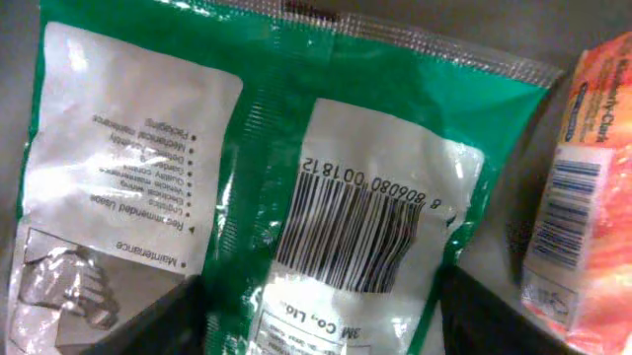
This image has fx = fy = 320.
Question: Camera distance of the barcode near 350,231, in inches? Roughly is fine. Leave out the unit.
Answer: 3

Question: Quick one: is the barcode near 350,231 under 2 inches wide? (Y/N)
Answer: Y

Question: camera to the green-and-white plastic packet near 279,133 distance pls
(Unit: inches) Roughly is fine. Leave out the unit.
Answer: 3

